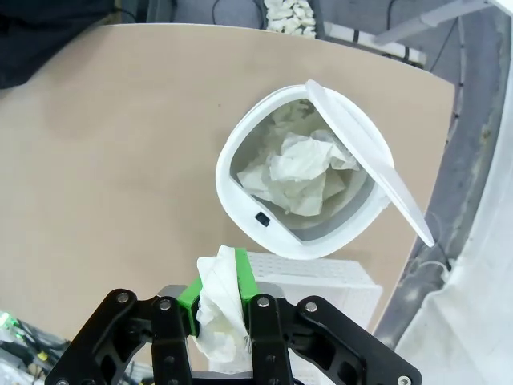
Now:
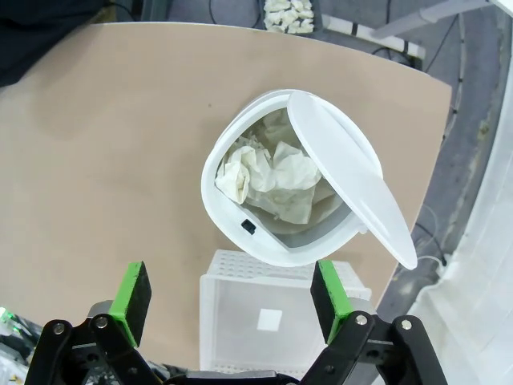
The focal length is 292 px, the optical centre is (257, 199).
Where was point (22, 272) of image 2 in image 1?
[26, 275]
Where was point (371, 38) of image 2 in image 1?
[373, 45]
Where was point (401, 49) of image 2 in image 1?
[403, 55]
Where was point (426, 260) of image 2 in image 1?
[431, 265]
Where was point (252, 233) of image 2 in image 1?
[266, 225]
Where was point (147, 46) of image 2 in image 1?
[158, 47]
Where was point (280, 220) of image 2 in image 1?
[291, 214]
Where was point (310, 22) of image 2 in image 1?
[312, 30]
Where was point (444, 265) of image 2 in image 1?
[449, 270]
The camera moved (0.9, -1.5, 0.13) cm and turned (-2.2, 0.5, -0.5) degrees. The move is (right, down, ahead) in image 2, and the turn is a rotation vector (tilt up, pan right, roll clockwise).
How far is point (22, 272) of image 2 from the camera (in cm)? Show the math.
Same point in image 1: (26, 275)
Lens distortion: too large to triangulate
Depth ≈ 43.6 cm
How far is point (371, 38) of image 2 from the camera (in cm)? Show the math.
Same point in image 1: (373, 45)
Lens distortion: too large to triangulate
Depth ≈ 102.2 cm
